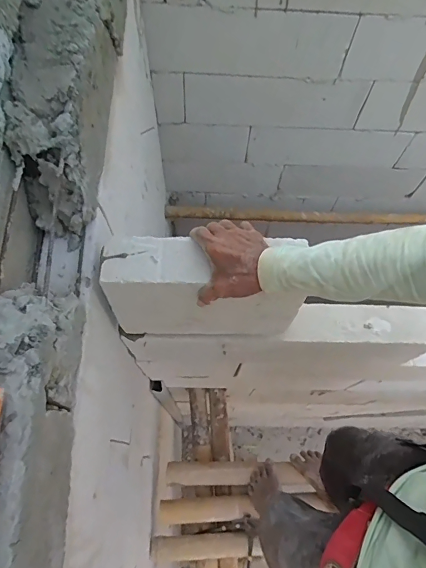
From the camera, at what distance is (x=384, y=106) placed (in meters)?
1.356

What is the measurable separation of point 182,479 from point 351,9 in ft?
4.705

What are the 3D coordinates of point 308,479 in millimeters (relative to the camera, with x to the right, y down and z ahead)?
(288, 589, 1188)

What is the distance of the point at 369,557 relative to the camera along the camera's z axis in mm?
404

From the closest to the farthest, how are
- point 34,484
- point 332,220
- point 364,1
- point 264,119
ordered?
point 34,484 < point 364,1 < point 264,119 < point 332,220

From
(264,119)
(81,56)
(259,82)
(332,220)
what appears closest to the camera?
(81,56)

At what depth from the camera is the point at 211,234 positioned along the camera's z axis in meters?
0.508

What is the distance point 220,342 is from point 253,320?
0.412ft

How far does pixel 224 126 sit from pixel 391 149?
66.6cm

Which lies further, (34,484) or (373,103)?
(373,103)

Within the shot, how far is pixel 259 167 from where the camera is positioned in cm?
166.7

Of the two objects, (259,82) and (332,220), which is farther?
(332,220)

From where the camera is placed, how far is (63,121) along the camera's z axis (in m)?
0.471

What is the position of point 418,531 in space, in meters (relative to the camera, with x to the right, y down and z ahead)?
(0.189, 0.228, 0.364)

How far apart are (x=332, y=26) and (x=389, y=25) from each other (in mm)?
154

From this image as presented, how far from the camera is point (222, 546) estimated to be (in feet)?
3.834

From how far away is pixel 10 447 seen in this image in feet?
1.089

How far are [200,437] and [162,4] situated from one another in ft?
4.194

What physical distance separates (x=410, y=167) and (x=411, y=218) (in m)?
0.329

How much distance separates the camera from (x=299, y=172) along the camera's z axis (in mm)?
1688

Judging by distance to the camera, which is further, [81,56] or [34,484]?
[81,56]

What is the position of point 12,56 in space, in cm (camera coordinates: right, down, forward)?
(-25.9, -29.5, 51.2)

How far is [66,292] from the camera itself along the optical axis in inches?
20.94
